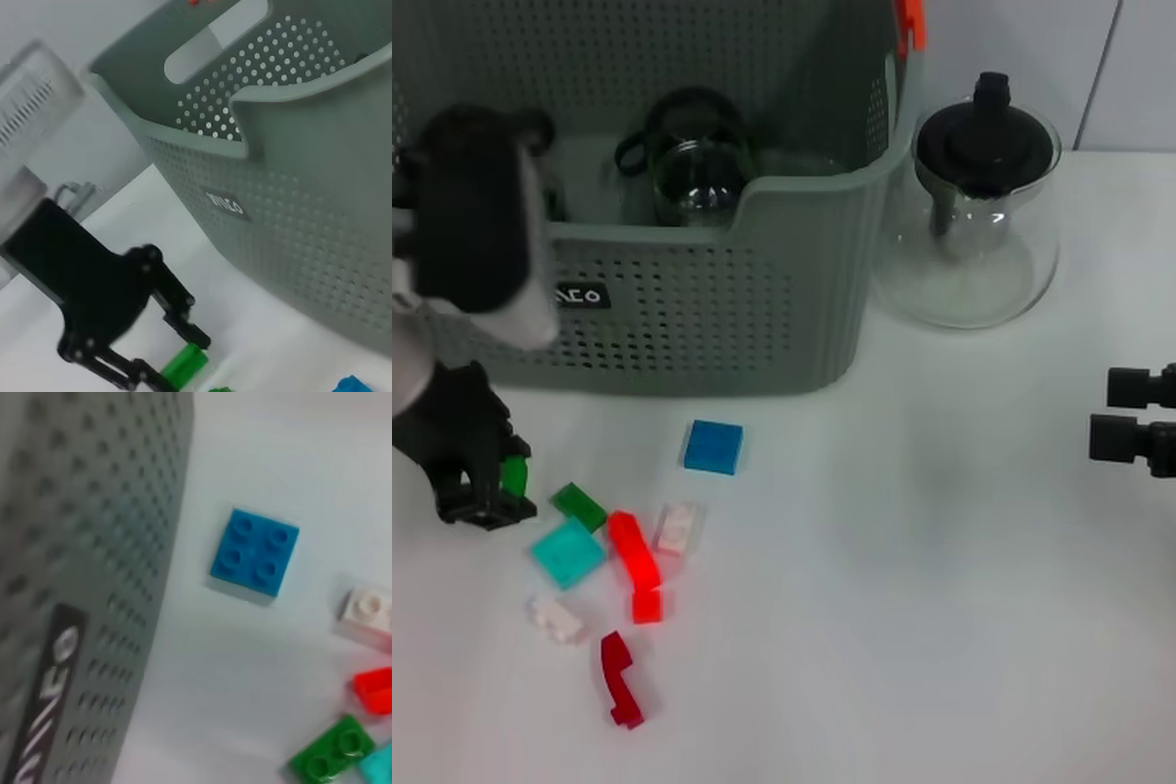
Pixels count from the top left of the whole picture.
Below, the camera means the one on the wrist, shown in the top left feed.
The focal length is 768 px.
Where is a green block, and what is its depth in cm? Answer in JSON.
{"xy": [184, 364], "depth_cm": 51.7}
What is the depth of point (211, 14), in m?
0.645
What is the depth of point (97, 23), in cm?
88.6
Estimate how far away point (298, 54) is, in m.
0.672
